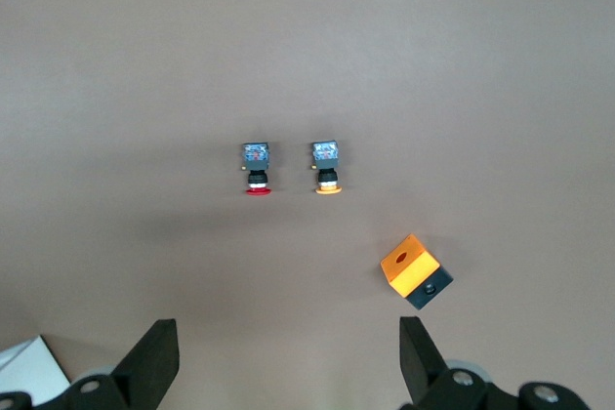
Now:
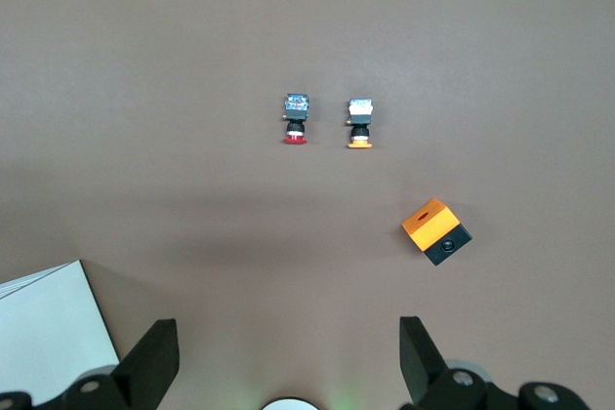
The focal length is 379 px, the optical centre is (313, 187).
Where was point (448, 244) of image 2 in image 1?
[429, 287]
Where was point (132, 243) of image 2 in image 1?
[96, 311]
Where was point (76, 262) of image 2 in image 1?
[38, 338]
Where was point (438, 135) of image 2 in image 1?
[410, 169]
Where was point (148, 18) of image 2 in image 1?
[76, 70]
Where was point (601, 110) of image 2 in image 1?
[575, 129]
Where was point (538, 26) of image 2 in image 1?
[506, 46]
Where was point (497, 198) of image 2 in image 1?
[475, 227]
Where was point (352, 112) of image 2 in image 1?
[317, 157]
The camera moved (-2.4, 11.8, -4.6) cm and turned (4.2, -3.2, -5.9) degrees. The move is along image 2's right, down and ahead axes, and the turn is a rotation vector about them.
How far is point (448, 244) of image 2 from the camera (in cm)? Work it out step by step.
Same point in image 1: (429, 287)
Lens distortion: small
Without the rotation = (429, 287) rotated by (-4.2, 3.2, 5.9) degrees = (443, 333)
Shift in y = 333 - 244 = 89 px
Pixels from centre = 333 - 187 = 146 px
Depth = (focal length * move down - pixels from centre * move ahead) / shift = (379 * 11.8 - 146 * (-4.6)) / 89 = (4472.2 - (-671.6)) / 89 = 5143.8 / 89 = 57.8 cm
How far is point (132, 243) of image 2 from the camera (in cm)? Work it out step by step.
Same point in image 1: (96, 311)
Lens distortion: small
Without the rotation = (96, 311) rotated by (-4.2, 3.2, 5.9) degrees = (106, 316)
Shift in y = 316 - 243 = 73 px
Pixels from centre = 316 - 187 = 129 px
Depth = (focal length * move down - pixels from centre * move ahead) / shift = (379 * 11.8 - 129 * (-4.6)) / 73 = (4472.2 - (-593.4)) / 73 = 5065.6 / 73 = 69.4 cm
